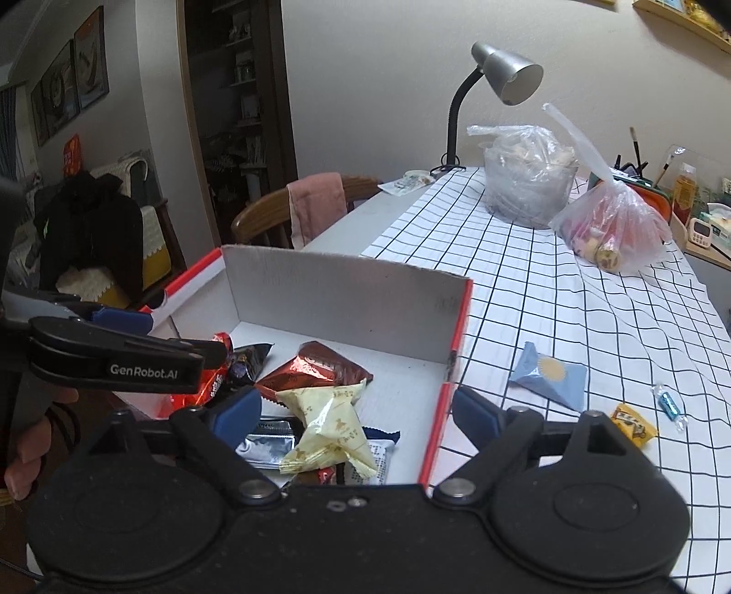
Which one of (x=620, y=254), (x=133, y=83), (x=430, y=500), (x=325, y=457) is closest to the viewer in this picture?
(x=430, y=500)

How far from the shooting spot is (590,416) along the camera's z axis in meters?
0.08

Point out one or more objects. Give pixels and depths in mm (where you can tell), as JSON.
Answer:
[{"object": "checked tablecloth", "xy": [548, 283], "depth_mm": 463}, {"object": "blue pack", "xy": [553, 379], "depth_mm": 298}, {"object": "cream pack", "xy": [329, 425], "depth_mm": 208}, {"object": "brown foil pack", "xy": [319, 365], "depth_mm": 275}, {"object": "yellow snack", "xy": [635, 425], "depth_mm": 224}, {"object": "small blue candy", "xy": [669, 404]}]

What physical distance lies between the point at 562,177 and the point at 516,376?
0.48 m

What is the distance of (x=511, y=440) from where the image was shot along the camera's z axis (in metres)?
0.07

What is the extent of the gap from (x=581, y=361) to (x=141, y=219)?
1.86 meters

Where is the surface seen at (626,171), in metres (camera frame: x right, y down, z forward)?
(0.580, -0.304, 0.521)

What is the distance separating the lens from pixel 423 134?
0.97 meters

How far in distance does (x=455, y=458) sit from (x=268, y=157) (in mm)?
2843

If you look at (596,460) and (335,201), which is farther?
(335,201)

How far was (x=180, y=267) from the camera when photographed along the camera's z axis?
1.81 m

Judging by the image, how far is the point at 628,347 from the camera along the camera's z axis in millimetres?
334

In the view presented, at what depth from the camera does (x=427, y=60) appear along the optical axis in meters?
0.83

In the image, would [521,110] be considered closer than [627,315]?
No

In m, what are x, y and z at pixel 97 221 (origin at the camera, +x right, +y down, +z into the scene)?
(-1.231, -0.420, 1.211)

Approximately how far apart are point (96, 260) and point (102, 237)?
11.1 centimetres

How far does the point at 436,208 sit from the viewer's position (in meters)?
0.70

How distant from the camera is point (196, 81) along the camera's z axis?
7.889ft
